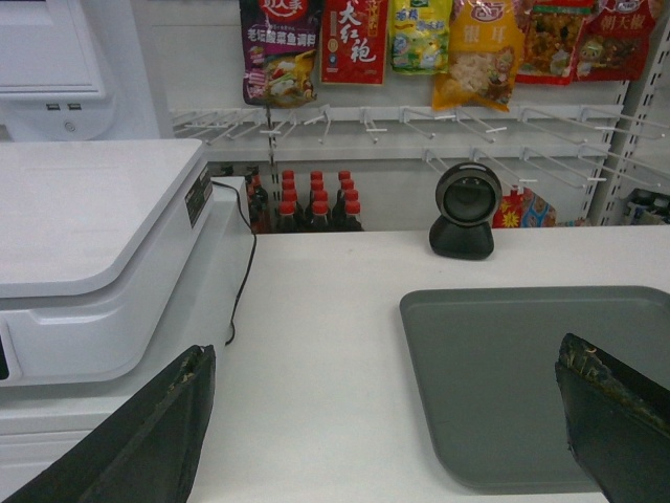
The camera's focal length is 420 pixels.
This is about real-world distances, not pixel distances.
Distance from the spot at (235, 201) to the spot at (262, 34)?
53.6 centimetres

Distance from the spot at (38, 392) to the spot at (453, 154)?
100.4 centimetres

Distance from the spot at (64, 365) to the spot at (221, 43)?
87.4 centimetres

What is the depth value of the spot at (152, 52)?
51.5 centimetres

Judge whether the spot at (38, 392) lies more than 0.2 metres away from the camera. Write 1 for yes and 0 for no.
1

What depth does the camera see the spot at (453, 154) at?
107.7 centimetres

